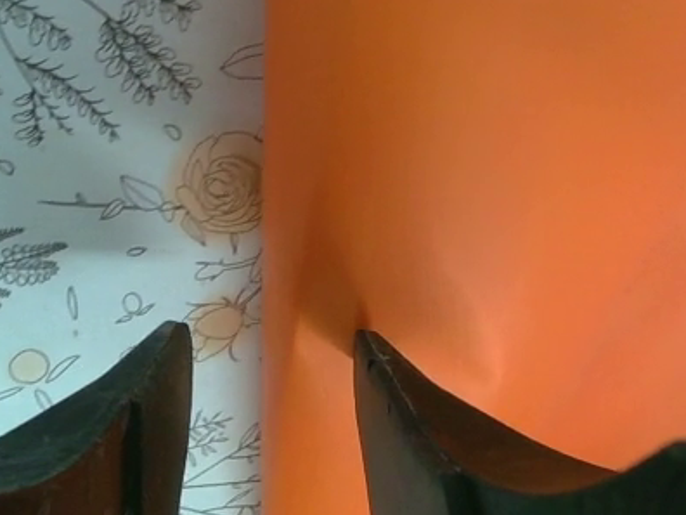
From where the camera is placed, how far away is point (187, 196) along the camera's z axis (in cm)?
16.1

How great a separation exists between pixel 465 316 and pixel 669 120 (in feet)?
0.249

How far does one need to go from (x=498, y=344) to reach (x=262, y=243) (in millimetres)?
78

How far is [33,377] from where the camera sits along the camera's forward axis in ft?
0.510

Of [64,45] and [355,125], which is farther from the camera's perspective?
[355,125]

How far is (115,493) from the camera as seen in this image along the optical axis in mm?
78

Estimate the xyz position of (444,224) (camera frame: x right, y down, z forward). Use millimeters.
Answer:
(26, -9, 182)

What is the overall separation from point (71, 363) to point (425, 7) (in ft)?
0.389

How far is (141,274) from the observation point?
16.1cm

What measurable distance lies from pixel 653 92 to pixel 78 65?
14.6 centimetres

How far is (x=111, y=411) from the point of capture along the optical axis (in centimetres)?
9.1

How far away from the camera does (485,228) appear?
0.187m

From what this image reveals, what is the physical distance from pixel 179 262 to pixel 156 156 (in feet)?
0.091

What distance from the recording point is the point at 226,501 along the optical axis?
0.663 ft

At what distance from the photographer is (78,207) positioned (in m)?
0.147

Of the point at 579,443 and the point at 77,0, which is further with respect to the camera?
the point at 579,443

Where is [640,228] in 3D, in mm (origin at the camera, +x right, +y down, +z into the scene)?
(85, -8, 205)

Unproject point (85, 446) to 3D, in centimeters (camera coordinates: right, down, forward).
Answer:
(-3.1, 2.3, 7.8)

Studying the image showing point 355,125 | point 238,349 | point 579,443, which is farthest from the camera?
point 579,443

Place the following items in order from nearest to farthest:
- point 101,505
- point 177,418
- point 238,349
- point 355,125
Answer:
point 101,505, point 177,418, point 355,125, point 238,349

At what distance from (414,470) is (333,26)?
0.104 m

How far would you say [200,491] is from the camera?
0.195m

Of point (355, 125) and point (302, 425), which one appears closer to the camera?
point (355, 125)
